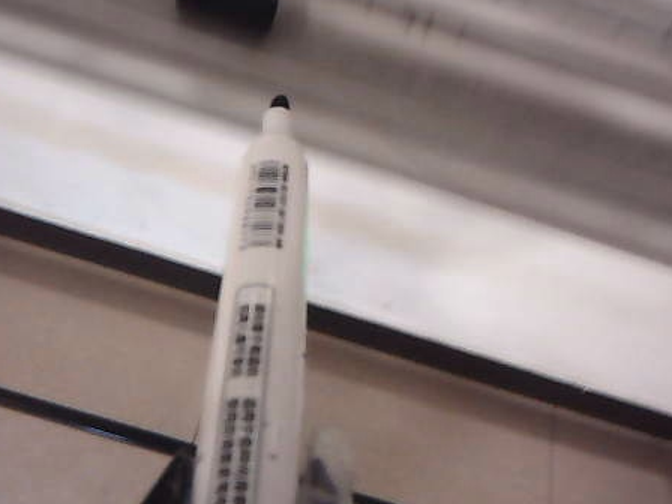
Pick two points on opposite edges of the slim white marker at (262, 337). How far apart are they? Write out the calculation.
True size ≈ 1.5 cm
Opposite edges: (215, 334), (303, 340)
Size in pixels = sqrt((303 - 215)^2 + (340 - 334)^2) = 88 px
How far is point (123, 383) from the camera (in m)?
0.764
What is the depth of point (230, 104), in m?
0.218
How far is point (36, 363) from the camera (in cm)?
75.2
